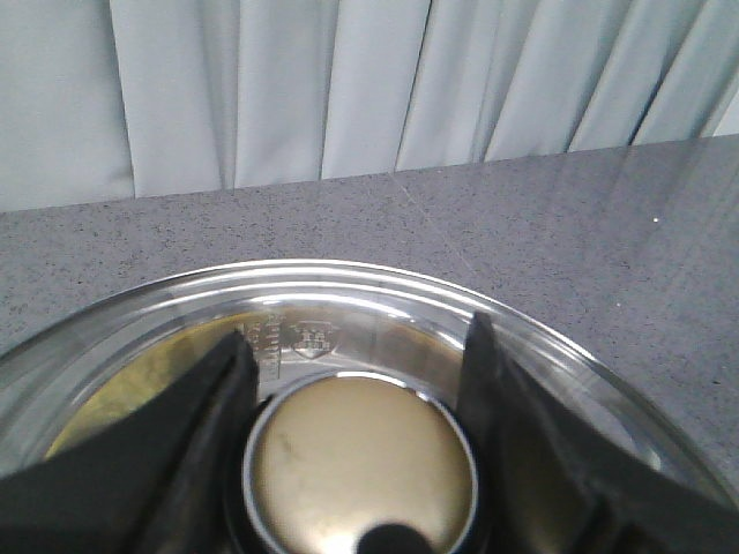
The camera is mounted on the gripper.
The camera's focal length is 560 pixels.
The camera's distance to the spot at x=114, y=240 comes out to 19.5 in.
Comparing the spot at x=218, y=381 and the spot at x=6, y=322, the more distant object is the spot at x=6, y=322.
Measured from the camera, the spot at x=372, y=202 is 23.7 in away.
The estimated depth of the spot at x=240, y=294 from the camera is 8.7 in.
In this image, the depth of the spot at x=493, y=206 is roughly 24.8 in.
The camera's distance to the spot at x=647, y=70 comes out to 28.5 in.
